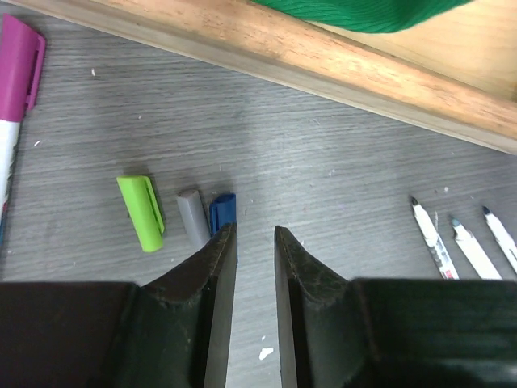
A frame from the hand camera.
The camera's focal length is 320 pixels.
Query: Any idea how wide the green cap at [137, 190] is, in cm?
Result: About 1.4 cm
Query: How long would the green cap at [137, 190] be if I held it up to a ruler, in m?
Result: About 0.041 m
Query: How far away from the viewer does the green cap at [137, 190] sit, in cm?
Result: About 15.5 cm
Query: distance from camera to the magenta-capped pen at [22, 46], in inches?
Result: About 5.0 in
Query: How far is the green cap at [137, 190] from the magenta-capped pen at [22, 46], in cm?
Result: About 7.4 cm
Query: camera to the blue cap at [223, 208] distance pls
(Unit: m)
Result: About 0.170 m
